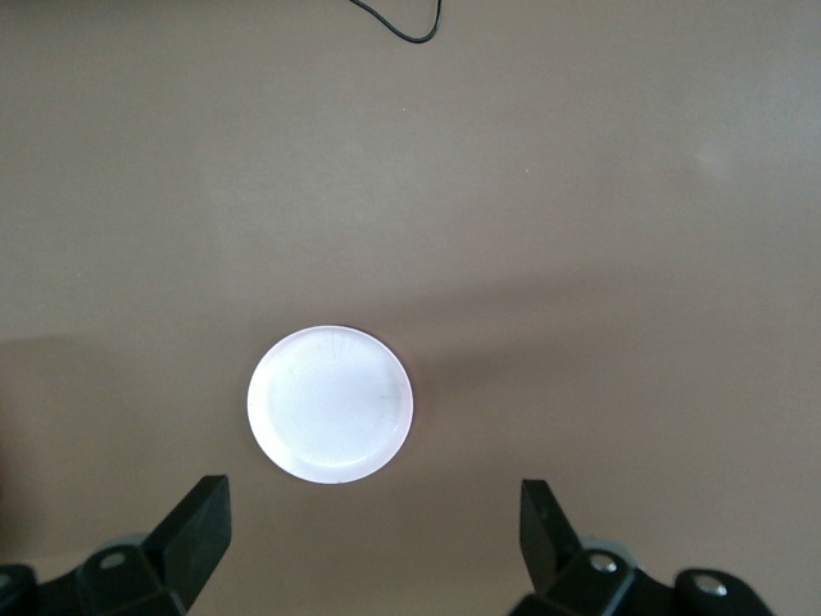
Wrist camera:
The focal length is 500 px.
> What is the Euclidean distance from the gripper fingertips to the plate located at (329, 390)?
0.417 m
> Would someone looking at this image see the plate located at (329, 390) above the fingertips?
yes
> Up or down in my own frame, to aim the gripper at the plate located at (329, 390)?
down
